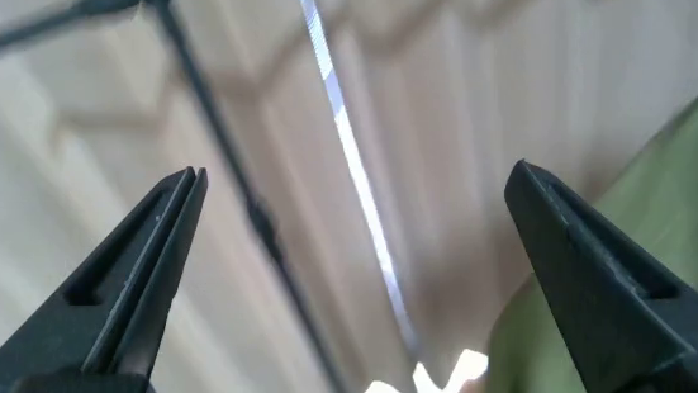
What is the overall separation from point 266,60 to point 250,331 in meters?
0.589

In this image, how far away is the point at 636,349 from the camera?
9.9 cm

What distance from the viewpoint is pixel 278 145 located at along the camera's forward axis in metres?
0.706

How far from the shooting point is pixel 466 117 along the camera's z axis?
2.277 feet

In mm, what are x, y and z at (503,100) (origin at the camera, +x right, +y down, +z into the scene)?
(258, -161, 701)

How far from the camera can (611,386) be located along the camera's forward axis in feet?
0.351

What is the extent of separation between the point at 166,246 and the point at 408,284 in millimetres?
775

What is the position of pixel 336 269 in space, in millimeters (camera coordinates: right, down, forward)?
(-27, 154, 873)

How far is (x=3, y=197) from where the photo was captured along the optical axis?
58.3 centimetres

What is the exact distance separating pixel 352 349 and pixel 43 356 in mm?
1029

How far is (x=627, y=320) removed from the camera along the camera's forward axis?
0.335 feet

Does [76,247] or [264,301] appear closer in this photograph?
[76,247]

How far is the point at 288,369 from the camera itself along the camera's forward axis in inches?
40.11

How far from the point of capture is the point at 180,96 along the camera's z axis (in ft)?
1.899

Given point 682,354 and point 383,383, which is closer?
point 682,354

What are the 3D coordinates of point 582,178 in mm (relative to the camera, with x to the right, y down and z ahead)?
(443, -35, 803)

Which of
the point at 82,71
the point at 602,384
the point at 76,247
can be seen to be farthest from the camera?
the point at 76,247

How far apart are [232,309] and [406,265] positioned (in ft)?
1.213

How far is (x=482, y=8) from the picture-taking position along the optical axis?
0.618 metres

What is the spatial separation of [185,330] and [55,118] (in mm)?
470

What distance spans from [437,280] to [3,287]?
82.1 centimetres

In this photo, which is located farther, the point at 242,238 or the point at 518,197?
the point at 242,238

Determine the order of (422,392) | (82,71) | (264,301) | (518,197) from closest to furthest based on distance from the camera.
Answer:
(518,197)
(82,71)
(264,301)
(422,392)
